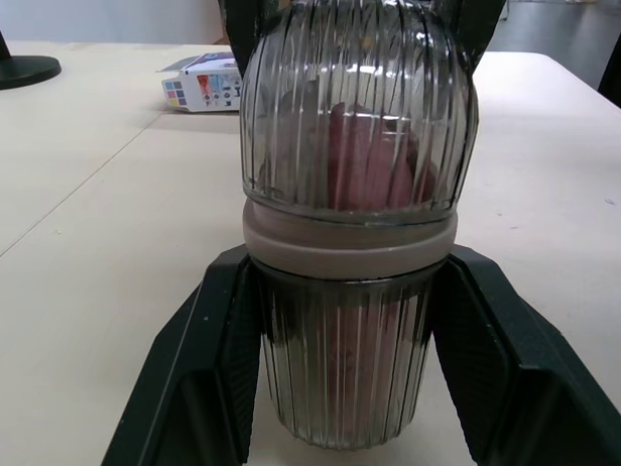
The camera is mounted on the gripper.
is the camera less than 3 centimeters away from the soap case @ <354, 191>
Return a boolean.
false

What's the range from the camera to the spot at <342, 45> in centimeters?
6.7 centimeters

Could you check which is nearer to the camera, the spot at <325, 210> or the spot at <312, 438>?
the spot at <325, 210>

